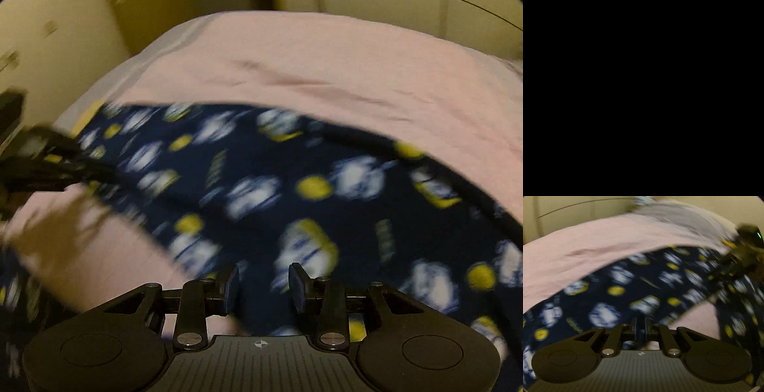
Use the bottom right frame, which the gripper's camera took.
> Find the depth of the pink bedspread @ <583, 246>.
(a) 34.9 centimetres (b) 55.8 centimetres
a
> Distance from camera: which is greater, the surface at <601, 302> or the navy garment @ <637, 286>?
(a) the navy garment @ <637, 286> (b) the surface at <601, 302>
a
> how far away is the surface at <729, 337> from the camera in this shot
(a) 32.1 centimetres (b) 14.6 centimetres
b
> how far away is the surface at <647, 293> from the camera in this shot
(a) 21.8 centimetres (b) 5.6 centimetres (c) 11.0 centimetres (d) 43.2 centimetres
a
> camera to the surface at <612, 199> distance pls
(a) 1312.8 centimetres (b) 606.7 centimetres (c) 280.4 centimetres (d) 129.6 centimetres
d
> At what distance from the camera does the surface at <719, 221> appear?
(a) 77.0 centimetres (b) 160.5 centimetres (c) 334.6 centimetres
a
